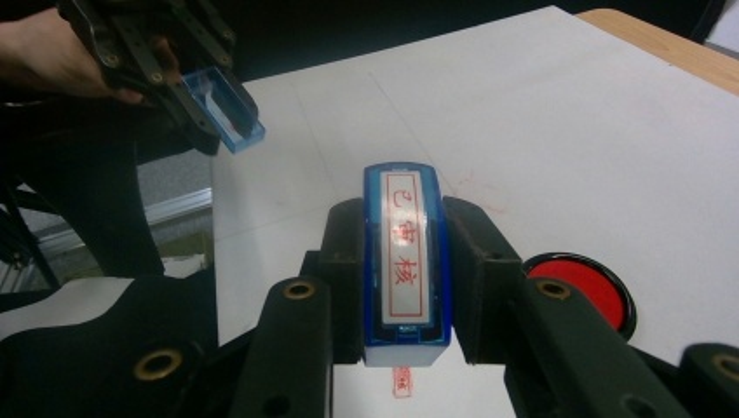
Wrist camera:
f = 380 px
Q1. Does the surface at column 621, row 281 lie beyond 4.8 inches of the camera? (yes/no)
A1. yes

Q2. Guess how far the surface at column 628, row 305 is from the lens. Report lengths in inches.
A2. Estimated at 9 inches.

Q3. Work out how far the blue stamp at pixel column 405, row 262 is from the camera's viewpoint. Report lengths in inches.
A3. About 3 inches from the camera.

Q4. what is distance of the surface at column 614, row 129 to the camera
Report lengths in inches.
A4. The depth is 14 inches.

